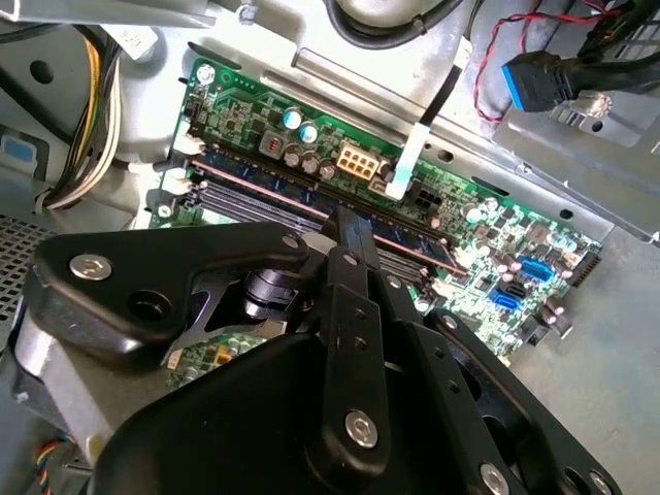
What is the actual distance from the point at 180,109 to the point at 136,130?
0.097 ft

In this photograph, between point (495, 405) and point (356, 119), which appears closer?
point (495, 405)

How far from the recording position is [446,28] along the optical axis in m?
0.191

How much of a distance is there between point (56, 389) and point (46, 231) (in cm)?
14.8

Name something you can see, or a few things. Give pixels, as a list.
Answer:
- dark strip (258,189)

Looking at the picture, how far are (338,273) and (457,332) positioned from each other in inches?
1.43

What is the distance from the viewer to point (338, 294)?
9.6 cm

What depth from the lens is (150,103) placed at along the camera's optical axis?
0.198m

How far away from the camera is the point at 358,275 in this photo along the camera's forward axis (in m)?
0.115

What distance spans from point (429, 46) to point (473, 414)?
0.177 meters

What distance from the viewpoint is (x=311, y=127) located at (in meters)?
0.190

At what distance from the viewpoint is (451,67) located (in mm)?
201

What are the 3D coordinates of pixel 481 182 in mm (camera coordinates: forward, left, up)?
(225, -84, 36)

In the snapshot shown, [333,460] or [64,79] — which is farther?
[64,79]

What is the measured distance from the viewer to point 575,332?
0.242m

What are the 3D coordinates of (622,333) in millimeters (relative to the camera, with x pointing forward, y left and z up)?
(216, -157, -47)

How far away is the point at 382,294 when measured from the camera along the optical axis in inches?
4.61

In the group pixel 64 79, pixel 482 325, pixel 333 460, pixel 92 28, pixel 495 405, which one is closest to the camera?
pixel 333 460
